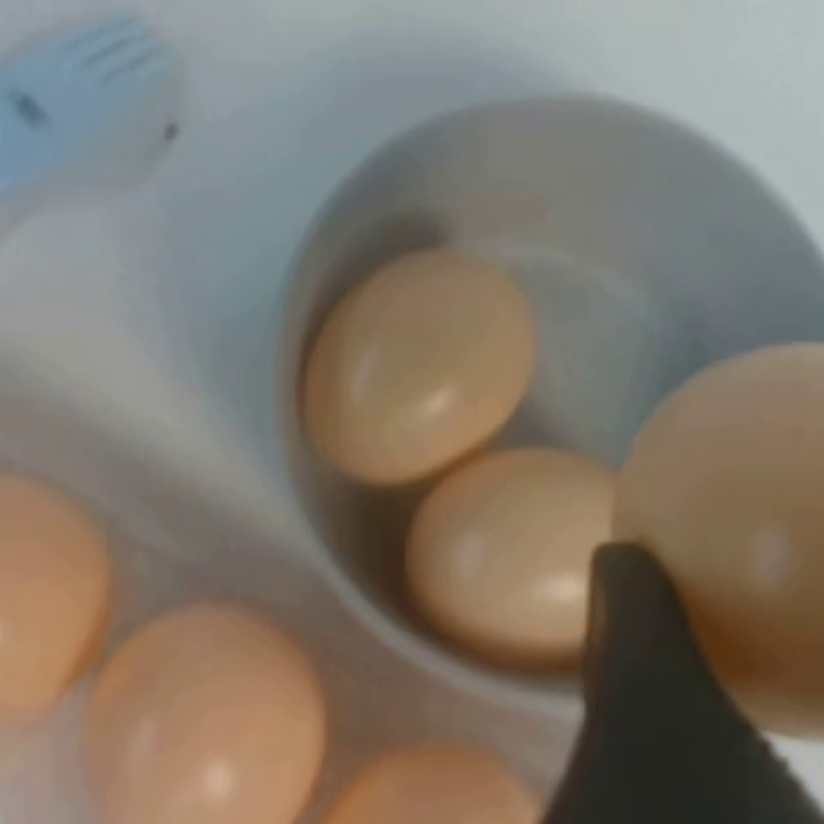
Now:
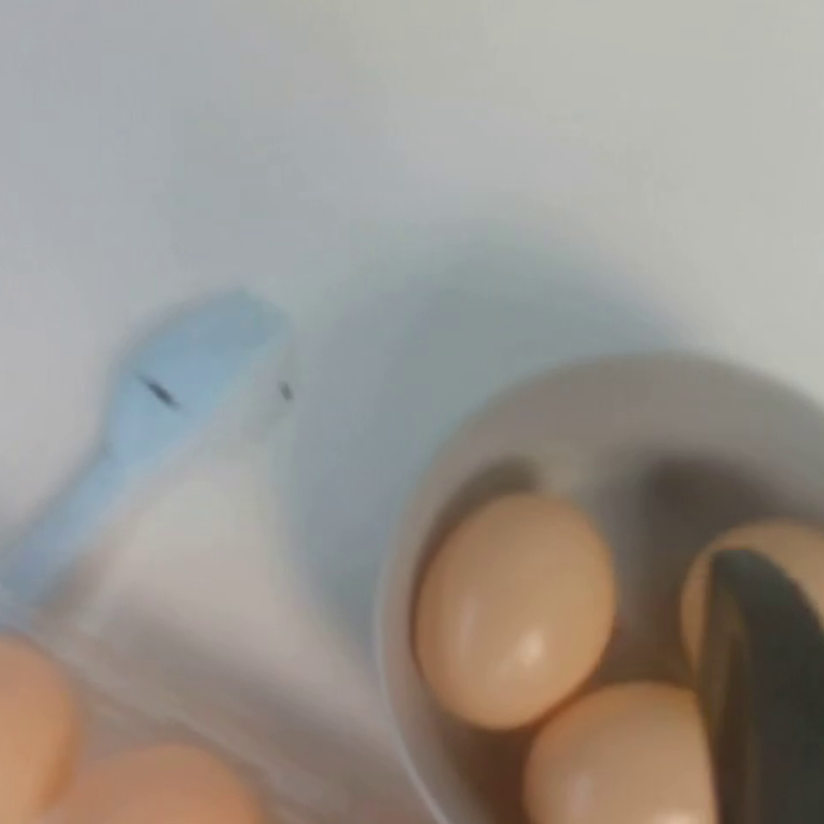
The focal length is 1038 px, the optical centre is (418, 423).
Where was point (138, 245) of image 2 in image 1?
out of view
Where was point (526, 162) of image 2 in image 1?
out of view
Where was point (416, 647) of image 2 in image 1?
[303, 411]
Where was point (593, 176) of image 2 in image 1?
out of view
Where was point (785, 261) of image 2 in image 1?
[691, 66]
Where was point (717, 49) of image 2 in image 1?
out of view
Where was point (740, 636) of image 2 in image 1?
on the gripper
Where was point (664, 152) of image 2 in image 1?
out of view
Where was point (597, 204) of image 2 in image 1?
out of view
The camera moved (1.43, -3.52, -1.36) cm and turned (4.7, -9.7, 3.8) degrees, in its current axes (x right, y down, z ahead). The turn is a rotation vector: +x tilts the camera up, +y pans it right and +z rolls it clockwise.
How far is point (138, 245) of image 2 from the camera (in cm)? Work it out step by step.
In image 1: out of view, so can't triangulate
Depth by eye: about 30.0 cm
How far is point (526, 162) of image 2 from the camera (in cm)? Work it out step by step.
In image 1: out of view, so can't triangulate
Depth by eye: about 30.3 cm
